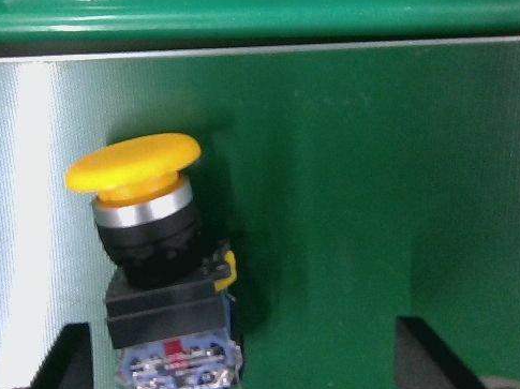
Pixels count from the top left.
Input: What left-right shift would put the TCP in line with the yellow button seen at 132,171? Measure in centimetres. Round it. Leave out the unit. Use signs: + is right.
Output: -3
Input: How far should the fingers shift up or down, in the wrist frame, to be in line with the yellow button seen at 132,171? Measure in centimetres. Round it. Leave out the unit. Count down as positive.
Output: -6
